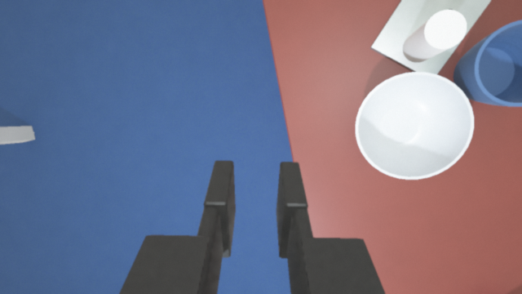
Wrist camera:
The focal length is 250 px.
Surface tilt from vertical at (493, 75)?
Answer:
90°
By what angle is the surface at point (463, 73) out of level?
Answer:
82°
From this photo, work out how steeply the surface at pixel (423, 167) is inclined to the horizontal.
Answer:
68°
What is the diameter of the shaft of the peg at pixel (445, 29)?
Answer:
40 millimetres
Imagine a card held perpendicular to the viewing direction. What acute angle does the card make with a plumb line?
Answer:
76°
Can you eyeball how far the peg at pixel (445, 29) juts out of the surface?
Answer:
69 millimetres
